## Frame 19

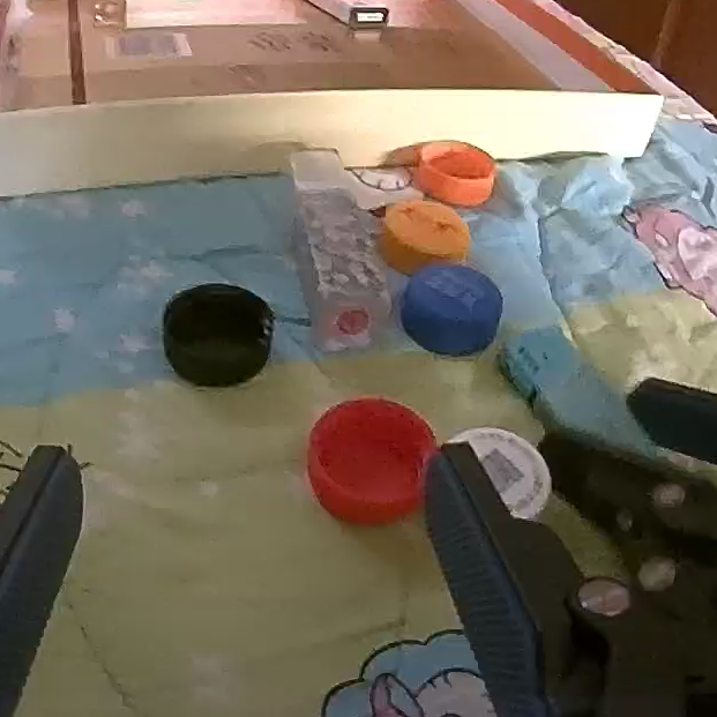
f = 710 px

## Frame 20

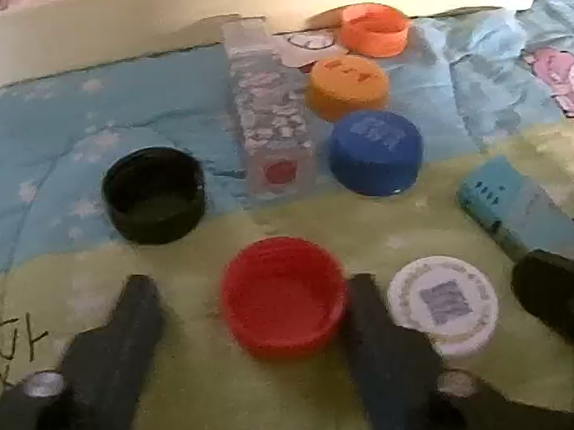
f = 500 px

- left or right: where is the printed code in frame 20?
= right
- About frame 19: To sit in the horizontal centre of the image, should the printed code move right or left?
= right
